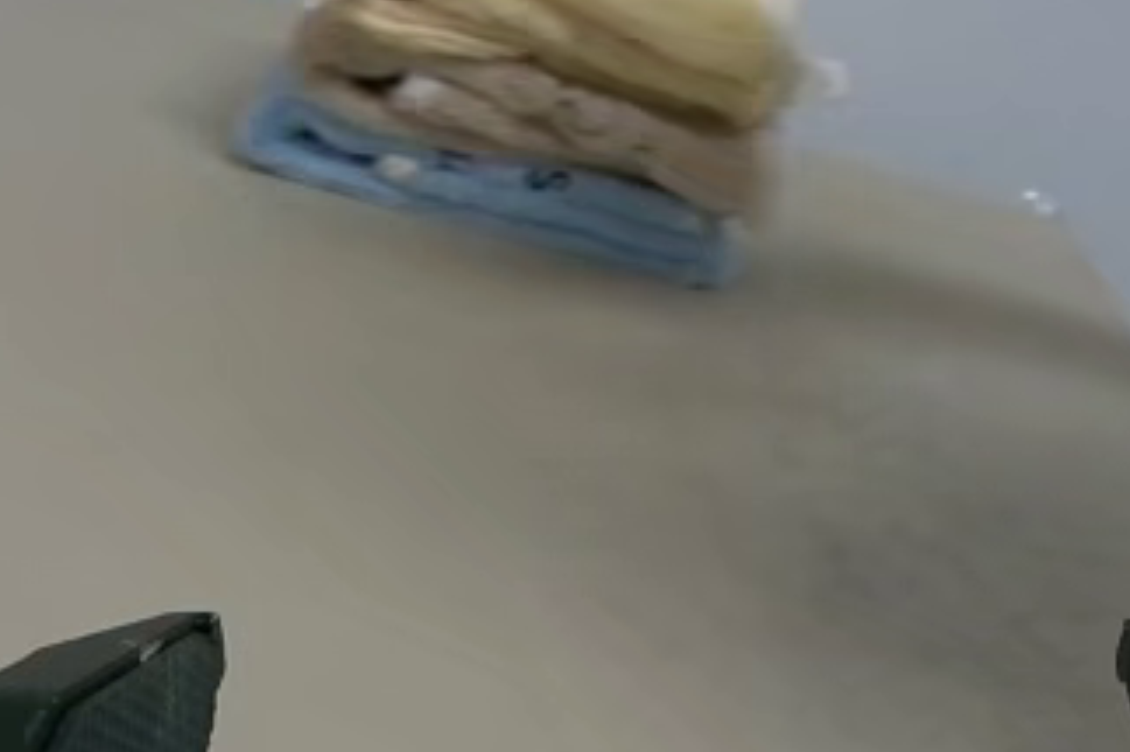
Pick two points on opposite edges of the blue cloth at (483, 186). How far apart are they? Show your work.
Actual size: about 16.0 cm
Opposite edges: (248, 115), (736, 264)
Size in the image = sqrt((736 - 248)^2 + (264 - 115)^2) = 510 px
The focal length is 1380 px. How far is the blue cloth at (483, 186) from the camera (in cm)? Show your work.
Distance from the camera = focal length * actual size / size in the image = 1380 * 16.0 / 510 = 43.3 cm
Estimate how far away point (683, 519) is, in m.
0.30
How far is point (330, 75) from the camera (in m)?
0.41
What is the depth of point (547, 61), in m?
0.40
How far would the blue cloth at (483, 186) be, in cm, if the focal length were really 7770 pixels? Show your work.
Distance from the camera = focal length * actual size / size in the image = 7770 * 16.0 / 510 = 243.8 cm
